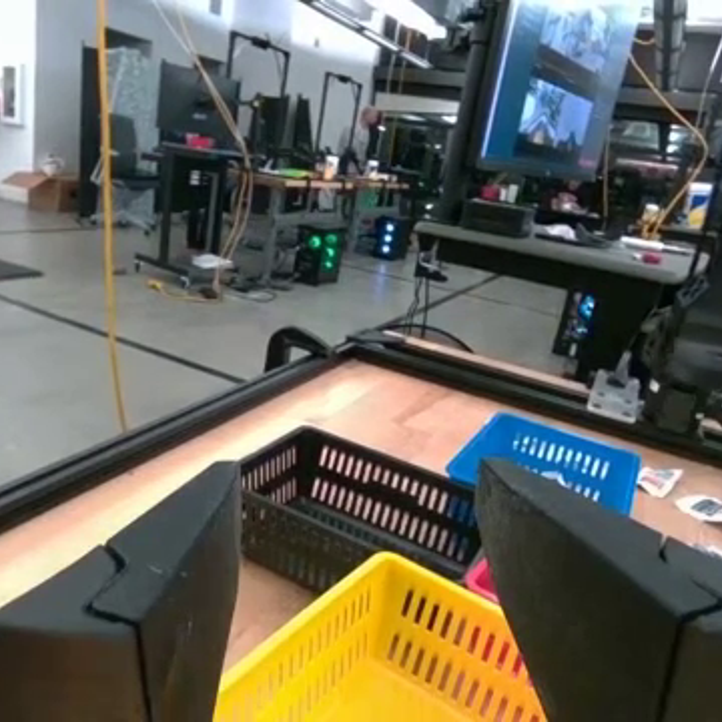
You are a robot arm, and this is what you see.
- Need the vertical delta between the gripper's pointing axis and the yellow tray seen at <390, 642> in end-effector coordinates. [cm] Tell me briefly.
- It's 18.4 cm down.
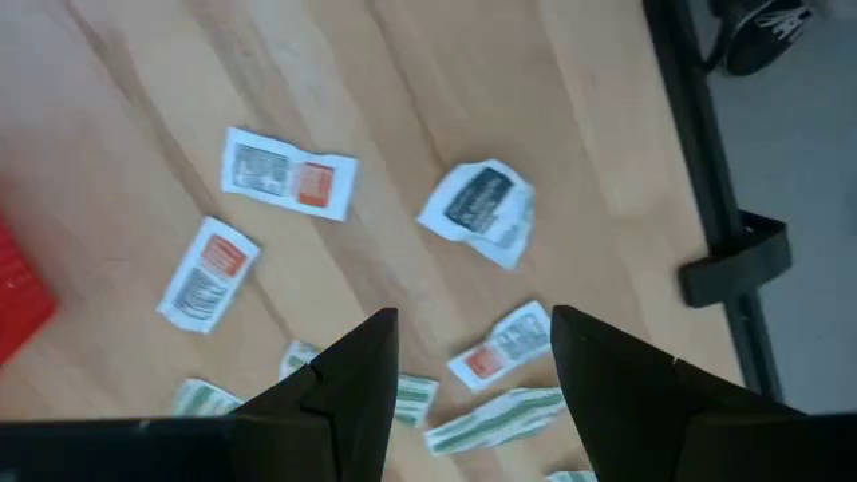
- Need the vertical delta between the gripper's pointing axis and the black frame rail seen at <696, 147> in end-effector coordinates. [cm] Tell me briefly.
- It's 2.8 cm up.
